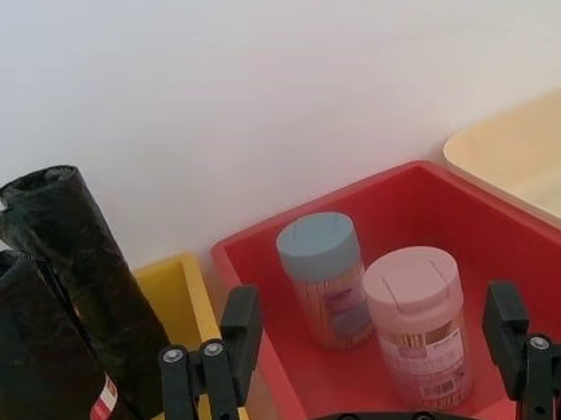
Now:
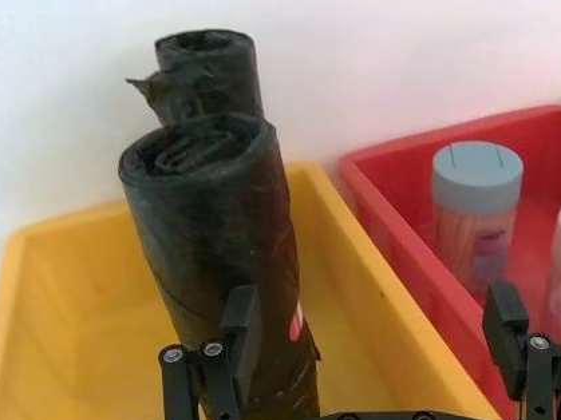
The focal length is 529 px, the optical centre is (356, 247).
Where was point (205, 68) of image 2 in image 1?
[30, 205]
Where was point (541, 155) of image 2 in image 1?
[413, 208]
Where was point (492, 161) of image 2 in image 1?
[327, 229]
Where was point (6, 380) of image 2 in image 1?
out of view
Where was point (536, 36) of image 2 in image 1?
[374, 108]
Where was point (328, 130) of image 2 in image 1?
[197, 223]
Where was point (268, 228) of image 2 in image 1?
[27, 339]
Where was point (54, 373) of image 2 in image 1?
out of view
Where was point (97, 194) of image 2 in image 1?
out of view
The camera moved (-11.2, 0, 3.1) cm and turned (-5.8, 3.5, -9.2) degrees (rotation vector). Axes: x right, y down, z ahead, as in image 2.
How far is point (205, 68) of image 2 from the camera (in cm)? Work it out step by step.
In image 1: (30, 205)
Lens distortion: small
With the camera's turn undone = (30, 205) rotated by (5.8, -3.5, 9.2) degrees = (-7, 90)
Shift in x = -7 − 205 = -212 px
Pixels from centre = -7 − 356 = -363 px
Depth = (focal length × move right − pixels from centre × move ahead) / shift = (529 × (-11.2) − (-363) × 3.1) / (-212) = (-5924.8 − (-1125.3)) / (-212) = -4799.5 / (-212) = 22.6 cm
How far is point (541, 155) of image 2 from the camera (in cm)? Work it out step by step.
In image 1: (413, 208)
Lens distortion: small
With the camera's turn undone = (413, 208) rotated by (5.8, -3.5, 9.2) degrees = (391, 161)
Shift in x = 391 − 541 = -150 px
Pixels from centre = 391 − 356 = 35 px
Depth = (focal length × move right − pixels from centre × move ahead) / shift = (529 × (-11.2) − 35 × 3.1) / (-150) = (-5924.8 − 108.5) / (-150) = -6033.3 / (-150) = 40.2 cm
